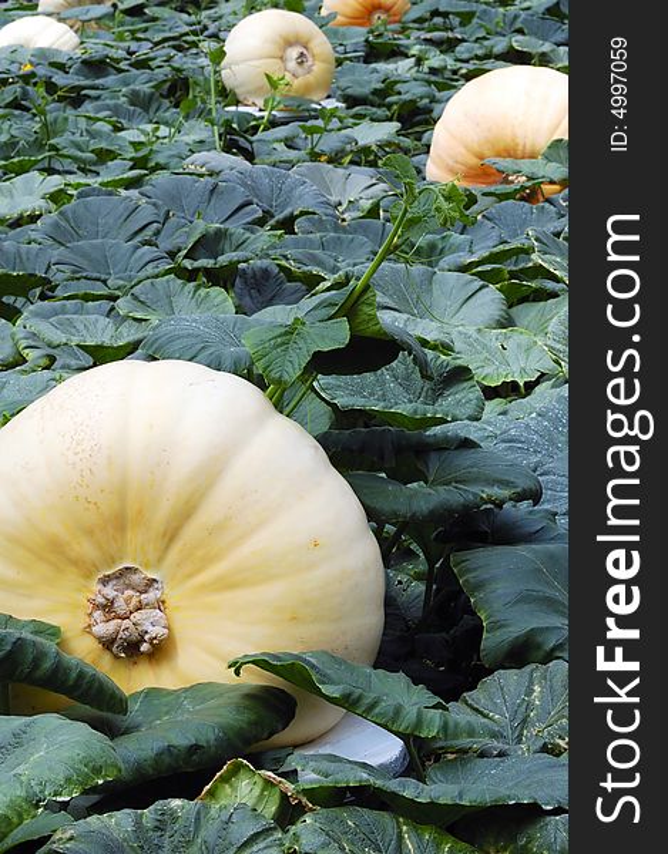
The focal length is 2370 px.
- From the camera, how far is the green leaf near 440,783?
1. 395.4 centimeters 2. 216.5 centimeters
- 1
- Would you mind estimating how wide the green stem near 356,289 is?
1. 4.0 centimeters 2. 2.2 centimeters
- 2
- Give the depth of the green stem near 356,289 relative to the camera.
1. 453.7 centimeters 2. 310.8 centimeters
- 1
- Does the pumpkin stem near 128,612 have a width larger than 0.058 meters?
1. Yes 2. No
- 1
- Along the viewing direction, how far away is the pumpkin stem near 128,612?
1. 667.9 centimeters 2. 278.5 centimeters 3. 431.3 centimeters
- 3
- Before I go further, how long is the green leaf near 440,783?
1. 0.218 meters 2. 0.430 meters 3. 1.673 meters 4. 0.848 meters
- 2
